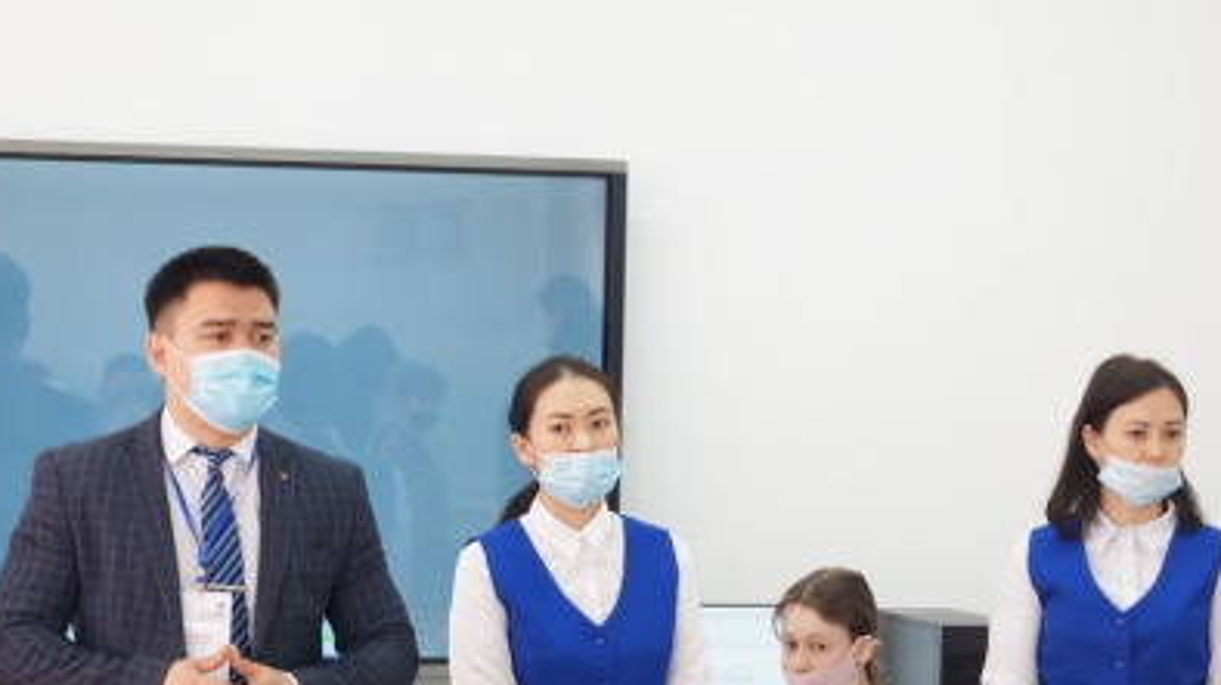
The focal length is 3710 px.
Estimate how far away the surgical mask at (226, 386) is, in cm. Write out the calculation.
Edges: (183, 392), (277, 391)
Physical span: about 13.6 cm
Apparent span = sqrt((277 - 183)^2 + (392 - 391)^2) = 94 px
Distance from the camera = focal length * physical span / apparent span = 3710 * 13.6 / 94 = 536.8 cm
